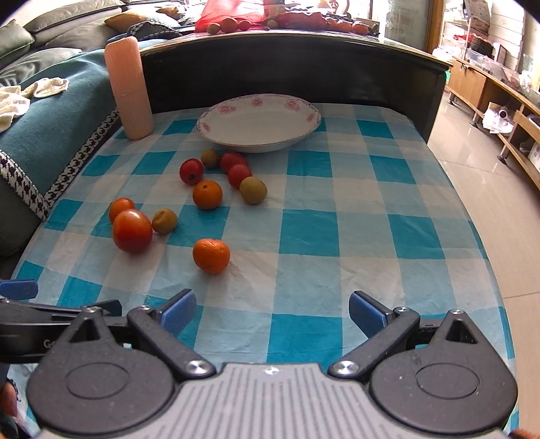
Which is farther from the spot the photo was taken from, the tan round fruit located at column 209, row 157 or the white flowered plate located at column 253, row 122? white flowered plate
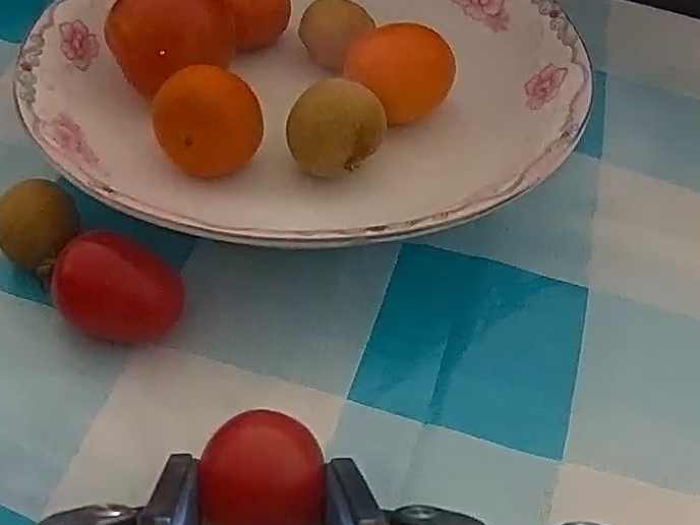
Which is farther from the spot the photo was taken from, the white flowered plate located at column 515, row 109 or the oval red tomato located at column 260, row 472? white flowered plate
